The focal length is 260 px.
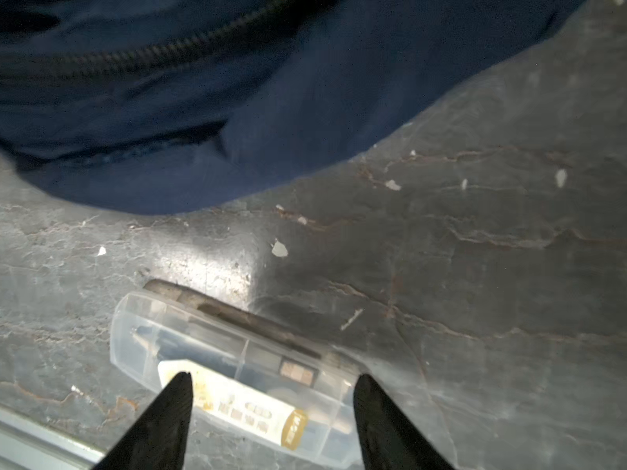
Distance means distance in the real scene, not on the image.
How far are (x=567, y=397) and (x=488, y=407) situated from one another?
0.03 m

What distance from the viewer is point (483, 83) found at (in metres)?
0.11

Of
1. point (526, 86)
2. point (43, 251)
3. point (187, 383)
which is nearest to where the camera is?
point (187, 383)

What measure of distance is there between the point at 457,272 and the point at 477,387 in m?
0.05

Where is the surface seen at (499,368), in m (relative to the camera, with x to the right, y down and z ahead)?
(0.080, 0.054, 0.128)

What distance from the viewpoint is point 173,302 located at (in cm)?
12.5

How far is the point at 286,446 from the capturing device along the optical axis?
0.12 m

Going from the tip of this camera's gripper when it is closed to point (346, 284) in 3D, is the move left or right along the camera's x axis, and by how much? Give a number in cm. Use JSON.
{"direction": "right", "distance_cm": 2.9}

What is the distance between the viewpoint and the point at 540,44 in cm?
10.5

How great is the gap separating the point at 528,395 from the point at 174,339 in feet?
0.53

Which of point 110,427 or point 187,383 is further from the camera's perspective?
point 110,427

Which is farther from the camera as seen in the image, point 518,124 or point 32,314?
point 32,314

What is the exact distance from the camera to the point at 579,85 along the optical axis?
107mm

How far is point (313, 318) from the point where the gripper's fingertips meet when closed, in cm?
4.0

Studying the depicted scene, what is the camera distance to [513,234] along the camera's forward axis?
11.7 cm

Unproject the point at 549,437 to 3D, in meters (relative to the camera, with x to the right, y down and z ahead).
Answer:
(0.102, 0.083, 0.132)

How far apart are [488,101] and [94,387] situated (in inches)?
9.54

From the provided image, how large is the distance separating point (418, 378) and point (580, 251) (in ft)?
0.26

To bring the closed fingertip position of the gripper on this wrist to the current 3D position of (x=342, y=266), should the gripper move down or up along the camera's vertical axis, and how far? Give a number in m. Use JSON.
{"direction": "up", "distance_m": 0.037}

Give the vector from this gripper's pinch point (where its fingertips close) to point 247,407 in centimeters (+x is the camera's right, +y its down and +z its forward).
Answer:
(-1.6, 2.4, 2.5)

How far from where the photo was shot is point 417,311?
125mm

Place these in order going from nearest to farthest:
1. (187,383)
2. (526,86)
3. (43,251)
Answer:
(187,383), (526,86), (43,251)

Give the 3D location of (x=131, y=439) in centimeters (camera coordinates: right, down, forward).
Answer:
(-4.2, 4.4, 5.5)

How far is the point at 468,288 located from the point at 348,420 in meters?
0.07

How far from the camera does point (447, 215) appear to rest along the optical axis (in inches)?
4.61

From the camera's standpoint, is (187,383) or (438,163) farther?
(438,163)

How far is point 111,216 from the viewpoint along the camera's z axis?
0.405 ft
